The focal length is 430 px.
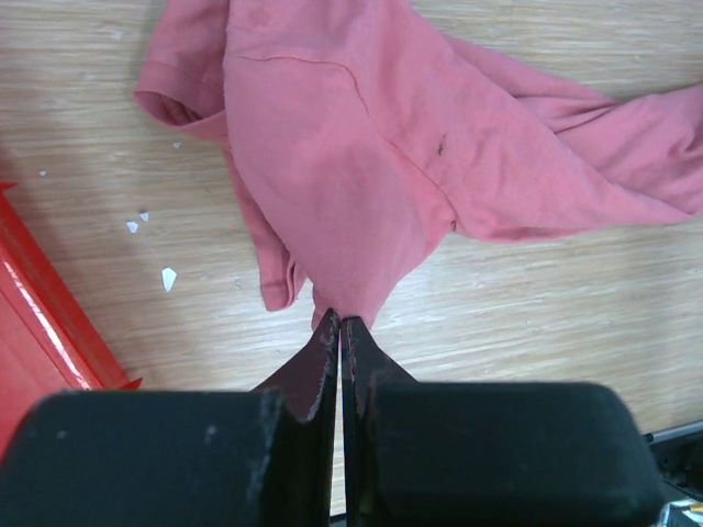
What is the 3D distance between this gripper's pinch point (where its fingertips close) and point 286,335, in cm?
18.7

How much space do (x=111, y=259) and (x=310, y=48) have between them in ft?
0.611

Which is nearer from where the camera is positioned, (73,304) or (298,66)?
(298,66)

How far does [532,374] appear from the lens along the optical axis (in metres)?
0.396

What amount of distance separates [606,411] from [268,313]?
301 millimetres

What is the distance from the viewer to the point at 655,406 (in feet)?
1.465

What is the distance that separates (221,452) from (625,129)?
0.398m

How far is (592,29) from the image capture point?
34.6cm

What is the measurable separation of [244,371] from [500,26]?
0.326m

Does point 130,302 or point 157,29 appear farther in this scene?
point 130,302

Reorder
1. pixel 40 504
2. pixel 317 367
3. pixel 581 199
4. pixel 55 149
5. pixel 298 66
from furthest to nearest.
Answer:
pixel 581 199 → pixel 55 149 → pixel 298 66 → pixel 317 367 → pixel 40 504

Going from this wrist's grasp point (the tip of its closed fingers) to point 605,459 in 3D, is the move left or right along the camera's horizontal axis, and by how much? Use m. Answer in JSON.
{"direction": "right", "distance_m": 0.021}

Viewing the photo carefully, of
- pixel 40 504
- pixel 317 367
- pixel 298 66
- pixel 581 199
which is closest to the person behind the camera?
pixel 40 504

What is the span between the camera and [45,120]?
10.29 inches

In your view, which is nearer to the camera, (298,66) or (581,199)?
(298,66)

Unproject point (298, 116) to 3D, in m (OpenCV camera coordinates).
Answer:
(-0.031, -0.084, 0.243)

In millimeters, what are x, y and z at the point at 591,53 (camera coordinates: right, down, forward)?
(196, -175, 350)

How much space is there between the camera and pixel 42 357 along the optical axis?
0.925ft

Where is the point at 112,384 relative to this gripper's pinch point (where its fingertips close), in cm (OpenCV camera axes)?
(-13.0, 4.8, 8.8)

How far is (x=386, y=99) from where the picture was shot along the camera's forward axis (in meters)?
0.281

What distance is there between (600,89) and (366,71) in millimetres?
222

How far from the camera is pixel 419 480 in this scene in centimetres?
2.9

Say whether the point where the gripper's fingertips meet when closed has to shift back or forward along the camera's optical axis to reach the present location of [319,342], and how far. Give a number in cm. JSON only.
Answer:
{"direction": "back", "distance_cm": 3.7}

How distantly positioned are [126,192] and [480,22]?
0.282 meters

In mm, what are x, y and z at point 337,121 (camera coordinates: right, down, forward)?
(-9, -85, 254)

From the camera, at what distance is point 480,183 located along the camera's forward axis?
30.9 cm

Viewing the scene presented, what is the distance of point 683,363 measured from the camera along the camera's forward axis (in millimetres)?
446
